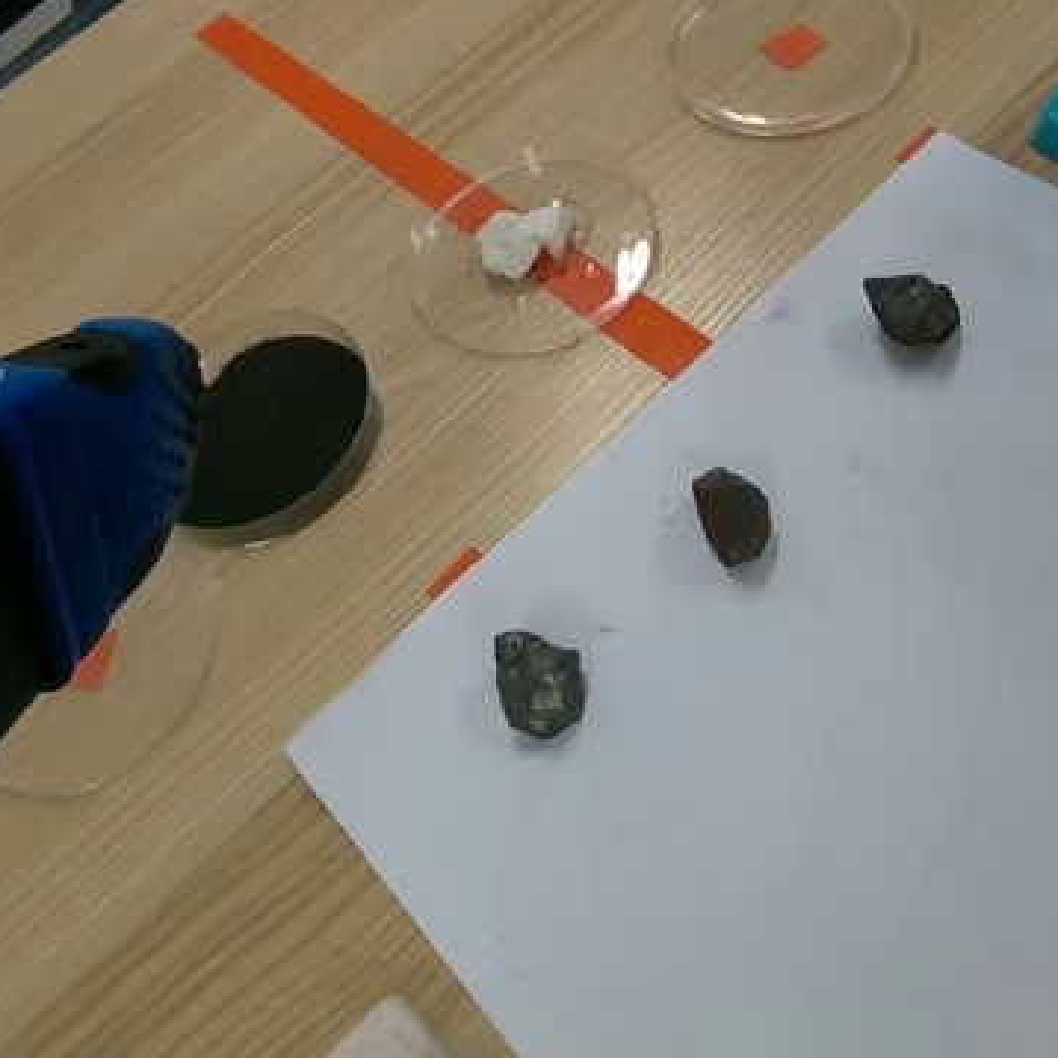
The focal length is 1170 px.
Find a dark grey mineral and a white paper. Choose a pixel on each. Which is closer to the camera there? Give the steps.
Dark grey mineral: at (914, 305), depth ≈ 34.2 cm
White paper: at (896, 793), depth ≈ 28.2 cm
Compare the depths: 28.2 < 34.2
Answer: white paper
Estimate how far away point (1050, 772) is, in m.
0.276
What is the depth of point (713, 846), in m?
0.285
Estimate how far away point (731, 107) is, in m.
0.432
